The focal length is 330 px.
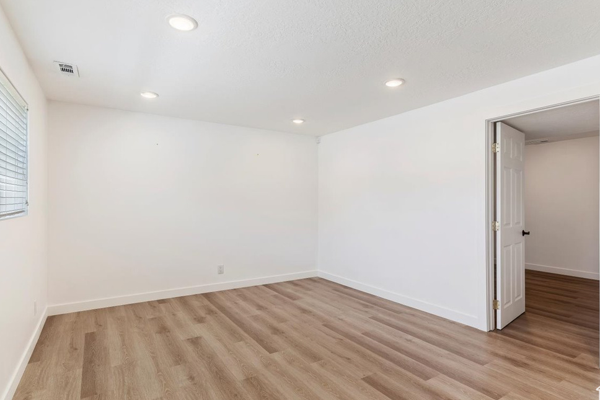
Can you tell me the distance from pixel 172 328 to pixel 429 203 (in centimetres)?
317

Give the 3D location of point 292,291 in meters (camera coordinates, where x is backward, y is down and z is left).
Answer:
(-4.85, 1.35, 0.10)

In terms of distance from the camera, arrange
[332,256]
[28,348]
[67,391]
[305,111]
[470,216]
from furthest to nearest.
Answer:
[332,256] → [305,111] → [470,216] → [28,348] → [67,391]

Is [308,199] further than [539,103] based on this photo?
Yes

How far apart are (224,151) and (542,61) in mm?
3916

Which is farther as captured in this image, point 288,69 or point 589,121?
point 589,121

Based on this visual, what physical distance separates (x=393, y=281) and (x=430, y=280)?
58cm

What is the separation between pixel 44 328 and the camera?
3397mm

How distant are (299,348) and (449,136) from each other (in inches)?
108

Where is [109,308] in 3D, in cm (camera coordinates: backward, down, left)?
(-407, 133, 233)

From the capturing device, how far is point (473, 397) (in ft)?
7.16

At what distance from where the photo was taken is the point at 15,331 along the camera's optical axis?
93.3 inches

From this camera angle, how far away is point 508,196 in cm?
351

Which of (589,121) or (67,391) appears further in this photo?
(589,121)

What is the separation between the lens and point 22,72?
2.58m

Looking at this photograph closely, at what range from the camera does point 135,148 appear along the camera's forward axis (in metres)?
4.32

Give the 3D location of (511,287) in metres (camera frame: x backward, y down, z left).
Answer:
(-3.55, 0.96, -2.31)

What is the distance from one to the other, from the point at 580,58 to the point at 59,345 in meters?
5.08

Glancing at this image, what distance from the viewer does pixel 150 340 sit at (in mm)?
3116

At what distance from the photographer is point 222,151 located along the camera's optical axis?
493cm

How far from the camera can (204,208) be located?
478cm

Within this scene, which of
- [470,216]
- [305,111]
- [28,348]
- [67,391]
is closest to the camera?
[67,391]

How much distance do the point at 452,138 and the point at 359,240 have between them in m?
2.01
